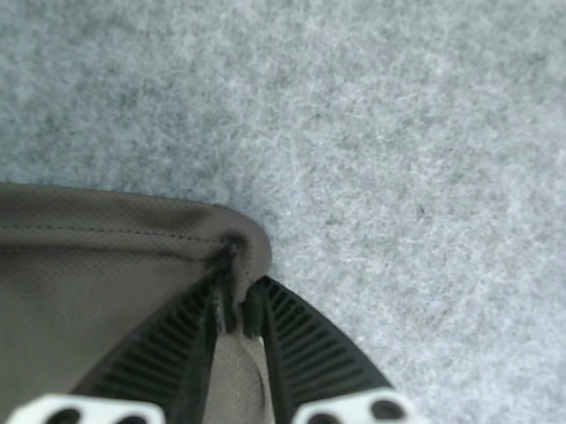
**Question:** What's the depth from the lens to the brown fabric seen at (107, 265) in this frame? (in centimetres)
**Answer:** ~10.9cm.

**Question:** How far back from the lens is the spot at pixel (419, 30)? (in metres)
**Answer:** ~0.118m.

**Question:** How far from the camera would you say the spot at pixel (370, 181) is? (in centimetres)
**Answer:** ~12.2cm.

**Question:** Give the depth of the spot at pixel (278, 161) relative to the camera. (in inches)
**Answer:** ~4.7in.

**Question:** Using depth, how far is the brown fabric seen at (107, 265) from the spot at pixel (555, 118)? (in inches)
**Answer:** ~5.5in.

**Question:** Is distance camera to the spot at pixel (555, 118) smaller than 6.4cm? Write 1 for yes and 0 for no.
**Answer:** 0

